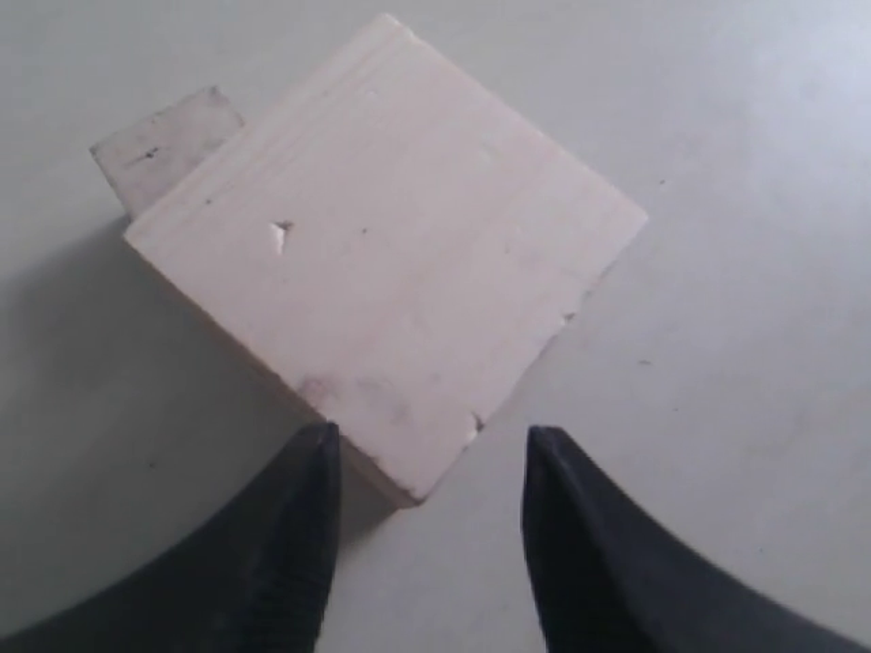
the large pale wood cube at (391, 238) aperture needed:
7.9 cm
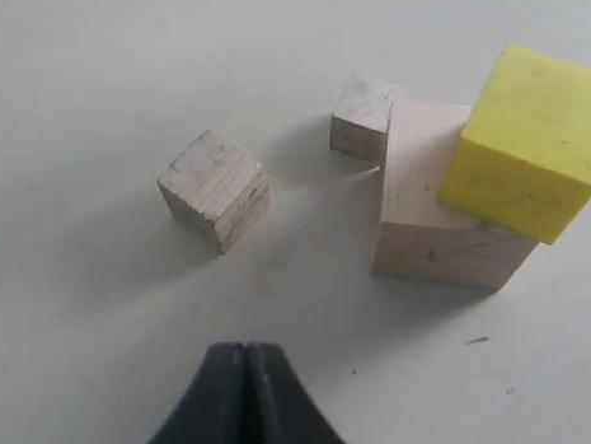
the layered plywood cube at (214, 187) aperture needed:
6.5 cm
